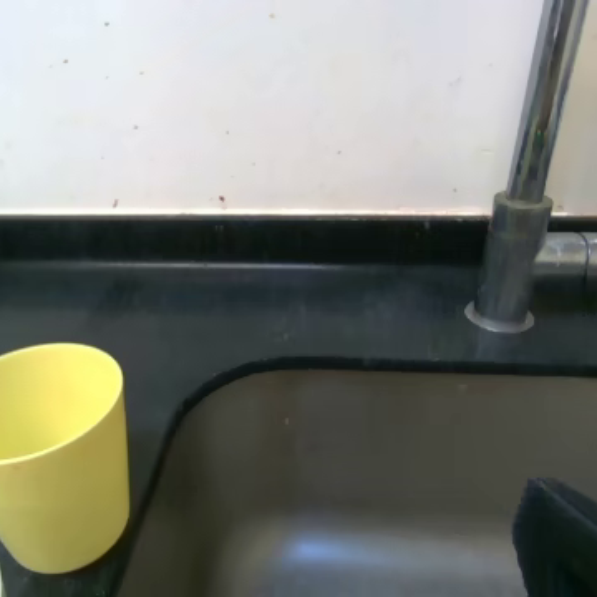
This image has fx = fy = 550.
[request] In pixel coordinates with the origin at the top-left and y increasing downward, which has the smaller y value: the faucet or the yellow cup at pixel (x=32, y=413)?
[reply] the faucet
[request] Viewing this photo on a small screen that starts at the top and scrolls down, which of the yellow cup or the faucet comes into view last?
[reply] the yellow cup
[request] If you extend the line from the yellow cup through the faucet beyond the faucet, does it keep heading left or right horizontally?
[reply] right
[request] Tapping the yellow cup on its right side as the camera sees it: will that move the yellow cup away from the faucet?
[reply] yes
